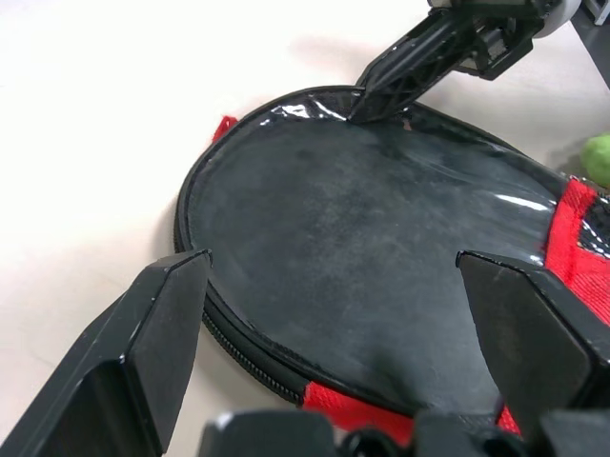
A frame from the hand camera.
* **the surface at (148,368) distance from viewpoint (cm):** 6
* **depth to the surface at (275,164) (cm):** 19
* **the surface at (535,290) depth (from camera) (cm):** 7
* **the surface at (360,144) farther than the surface at (159,427) by (cm):** 14
